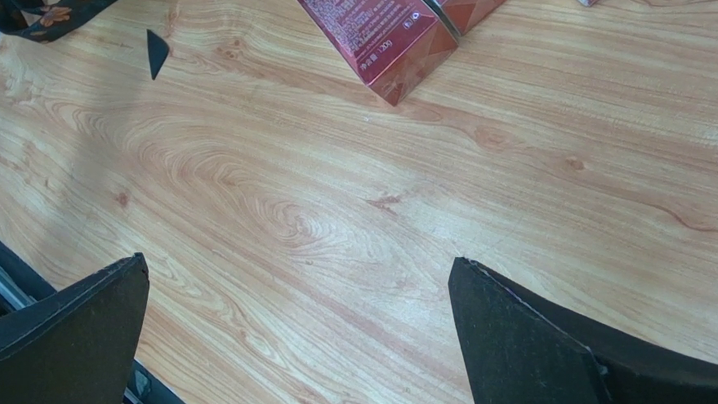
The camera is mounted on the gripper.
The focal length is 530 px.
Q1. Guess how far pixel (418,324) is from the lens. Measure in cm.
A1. 32.3 centimetres.

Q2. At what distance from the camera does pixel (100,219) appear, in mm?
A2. 475 millimetres.

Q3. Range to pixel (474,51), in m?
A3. 0.335 metres.

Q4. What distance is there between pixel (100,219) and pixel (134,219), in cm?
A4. 4.9 centimetres.

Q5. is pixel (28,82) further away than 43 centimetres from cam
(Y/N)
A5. Y.

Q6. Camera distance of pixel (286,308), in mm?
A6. 367 millimetres.

